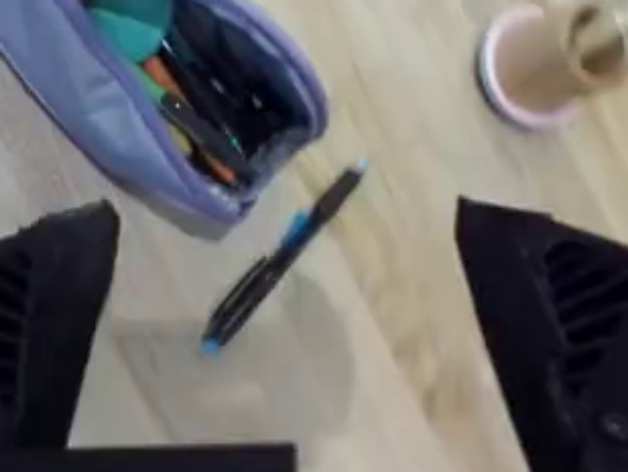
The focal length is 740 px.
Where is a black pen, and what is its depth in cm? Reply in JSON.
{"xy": [244, 298], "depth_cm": 40.3}
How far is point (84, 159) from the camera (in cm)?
39.3
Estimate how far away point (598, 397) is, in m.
0.136
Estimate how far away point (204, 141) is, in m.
0.381
